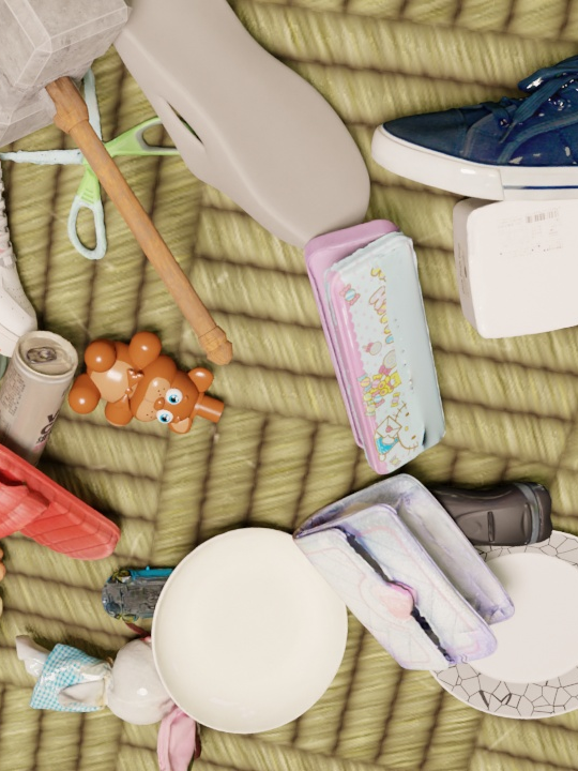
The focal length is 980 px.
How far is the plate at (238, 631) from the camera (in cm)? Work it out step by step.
Opposite edges: (250, 527), (250, 734)
True span: about 18.6 cm
Span in the image = 734 - 527 = 207 px
Depth = focal length * true span / span in the image = 980 * 18.6 / 207 = 88.1 cm
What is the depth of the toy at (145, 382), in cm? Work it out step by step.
Opposite edges: (84, 360), (224, 408)
True span: about 12.6 cm
Span in the image = sqrt((224 - 84)^2 + (408 - 360)^2) = 148 px
Depth = focal length * true span / span in the image = 980 * 12.6 / 148 = 83.4 cm
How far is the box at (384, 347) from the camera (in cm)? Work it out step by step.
Opposite edges: (352, 226), (412, 460)
True span: about 18.8 cm
Span in the image = sqrt((412 - 352)^2 + (460 - 226)^2) = 242 px
Depth = focal length * true span / span in the image = 980 * 18.8 / 242 = 76.1 cm
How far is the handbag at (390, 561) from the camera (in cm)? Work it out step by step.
Opposite edges: (348, 495), (477, 660)
True span: about 17.7 cm
Span in the image = sqrt((477 - 348)^2 + (660 - 495)^2) = 209 px
Depth = focal length * true span / span in the image = 980 * 17.7 / 209 = 83.0 cm
